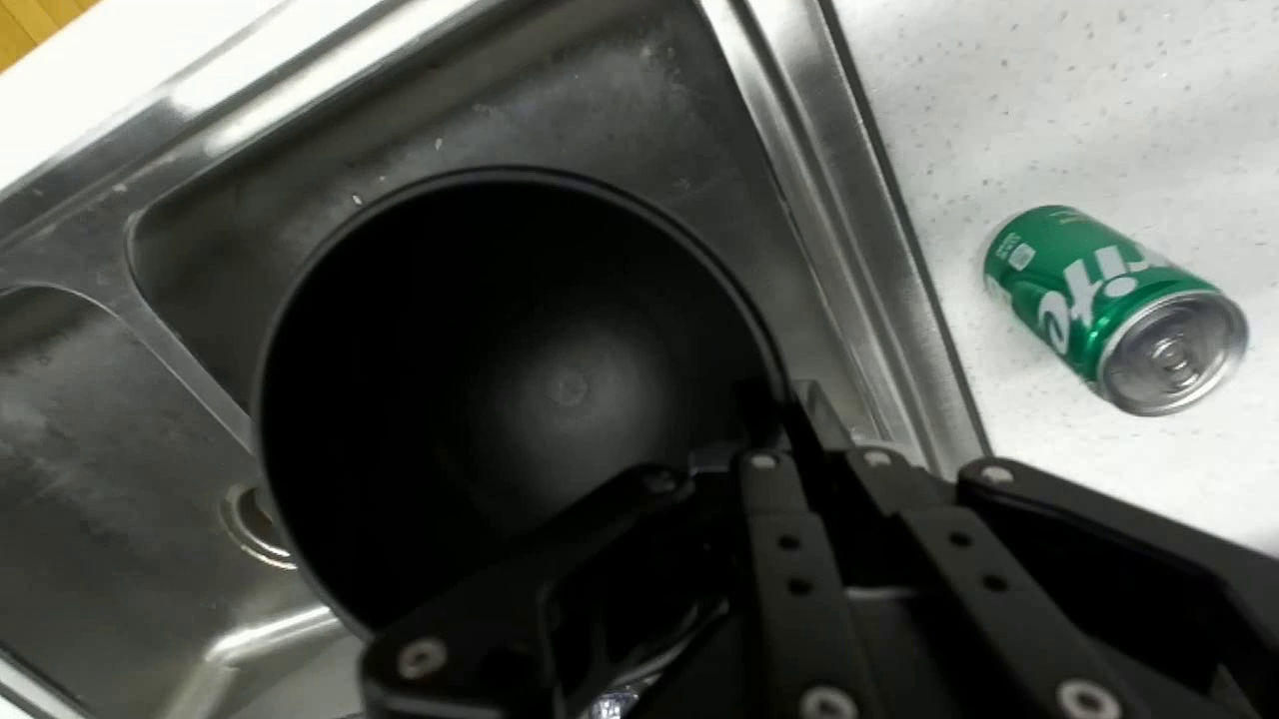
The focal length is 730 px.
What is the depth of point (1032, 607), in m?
0.086
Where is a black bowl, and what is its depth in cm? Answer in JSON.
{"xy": [522, 343], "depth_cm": 21.7}
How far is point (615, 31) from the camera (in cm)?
43.0
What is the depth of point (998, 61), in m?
0.324
